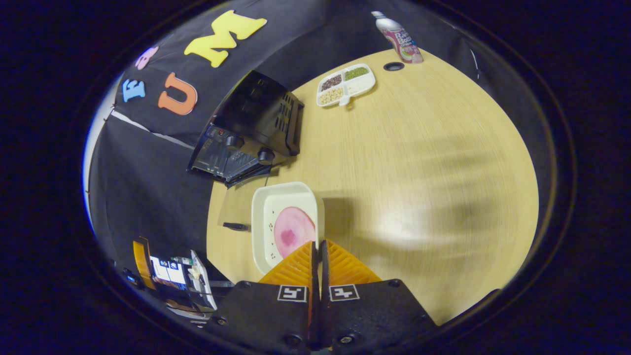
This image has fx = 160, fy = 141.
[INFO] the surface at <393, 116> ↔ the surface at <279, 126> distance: 236 millimetres.
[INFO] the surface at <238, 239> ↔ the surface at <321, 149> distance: 419 millimetres.
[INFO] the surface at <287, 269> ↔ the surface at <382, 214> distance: 158 millimetres.
